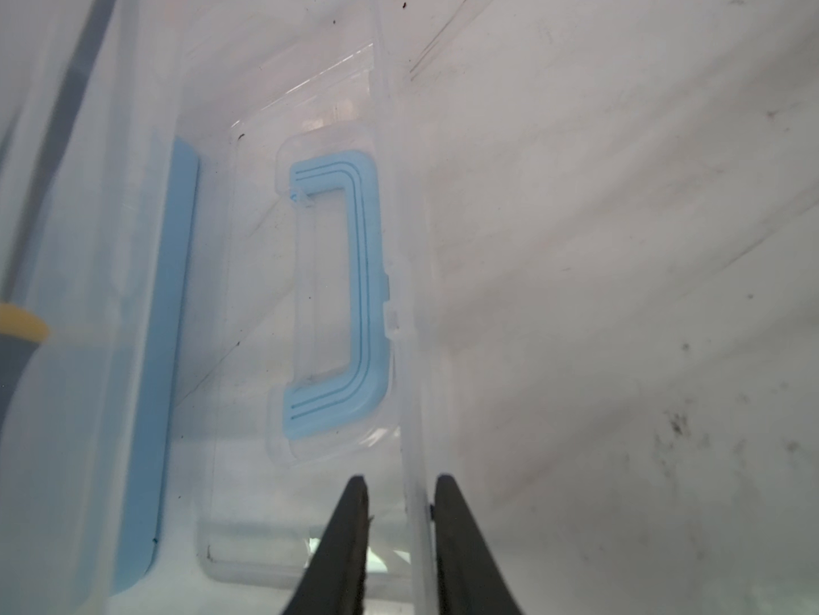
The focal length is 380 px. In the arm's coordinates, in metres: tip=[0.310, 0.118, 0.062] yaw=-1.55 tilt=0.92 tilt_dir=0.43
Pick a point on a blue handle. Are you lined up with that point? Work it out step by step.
Blue handle: at (326, 404)
Spot straight below the gripper: (459, 479)
Gap right in the picture ≈ -0.059 m
Gap up in the picture ≈ 0.026 m
Picture right, in the arm's axes = (cos(yaw), sin(yaw)) = (cos(-1.55), sin(-1.55)) = (0.021, -1.000)
Picture up, in the arm's axes = (-sin(yaw), cos(yaw)) = (1.000, 0.021)
Move = gap right * picture right + gap up * picture up = -0.059 * (0.021, -1.000) + 0.026 * (1.000, 0.021) = (0.025, 0.060) m
Goal = tip + move = (0.310, 0.118) + (0.025, 0.060) = (0.335, 0.178) m
Distance to move = sqrt(0.025^2 + 0.060^2) = 0.065 m
Lined up (within 0.02 m)? 0.065 >= 0.02, so no
